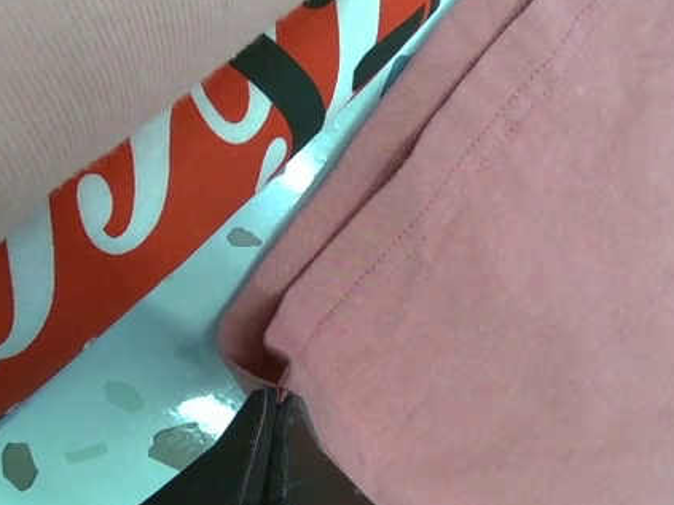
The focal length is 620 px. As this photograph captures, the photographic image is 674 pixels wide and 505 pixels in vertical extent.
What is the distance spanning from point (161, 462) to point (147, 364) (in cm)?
2.9

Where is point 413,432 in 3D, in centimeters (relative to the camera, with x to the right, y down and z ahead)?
(2.3, 5.4, 18.4)

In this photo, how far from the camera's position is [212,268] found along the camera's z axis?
0.525 ft

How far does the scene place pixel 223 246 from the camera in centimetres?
16.0

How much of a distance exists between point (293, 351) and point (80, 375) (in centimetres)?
5.6

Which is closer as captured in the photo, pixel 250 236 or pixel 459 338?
pixel 250 236

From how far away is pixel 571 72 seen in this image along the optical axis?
0.591 ft

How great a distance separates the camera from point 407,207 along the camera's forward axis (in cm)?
17.1

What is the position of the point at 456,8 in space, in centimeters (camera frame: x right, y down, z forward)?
(3.1, -6.4, 16.9)

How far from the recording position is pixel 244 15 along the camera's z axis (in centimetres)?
7.2

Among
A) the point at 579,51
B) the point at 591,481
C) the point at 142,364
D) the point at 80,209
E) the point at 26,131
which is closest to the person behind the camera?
the point at 26,131

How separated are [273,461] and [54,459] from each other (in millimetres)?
87

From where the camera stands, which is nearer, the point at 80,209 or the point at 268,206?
the point at 80,209

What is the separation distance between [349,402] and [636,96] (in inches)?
4.82

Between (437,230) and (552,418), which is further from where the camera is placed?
(552,418)

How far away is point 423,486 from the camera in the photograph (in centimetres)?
18.9

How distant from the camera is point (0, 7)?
0.052m

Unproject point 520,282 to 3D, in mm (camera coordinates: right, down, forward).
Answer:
(54, 9, 185)

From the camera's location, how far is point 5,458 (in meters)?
0.151

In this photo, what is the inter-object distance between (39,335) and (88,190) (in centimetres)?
2.2

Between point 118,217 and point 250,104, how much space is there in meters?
0.027

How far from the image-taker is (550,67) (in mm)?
178

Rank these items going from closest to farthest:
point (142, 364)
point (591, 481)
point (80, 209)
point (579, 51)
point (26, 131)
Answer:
point (26, 131) → point (80, 209) → point (142, 364) → point (579, 51) → point (591, 481)
